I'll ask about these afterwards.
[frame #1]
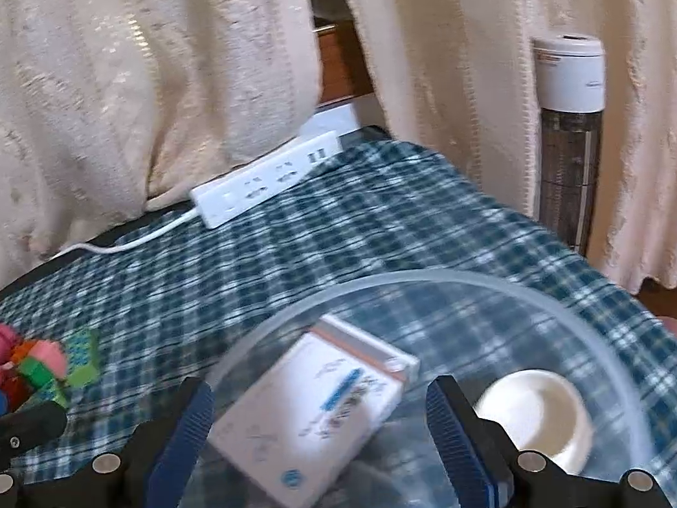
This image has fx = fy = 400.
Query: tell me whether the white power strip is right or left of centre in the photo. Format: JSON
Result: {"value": "left"}
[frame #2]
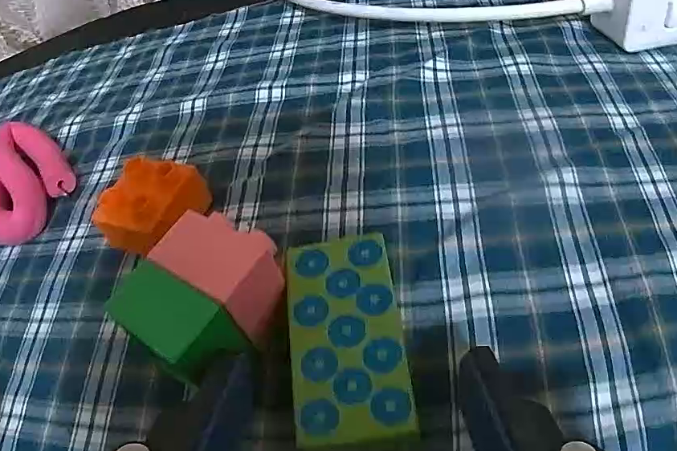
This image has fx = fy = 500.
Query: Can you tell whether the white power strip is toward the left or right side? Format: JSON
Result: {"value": "right"}
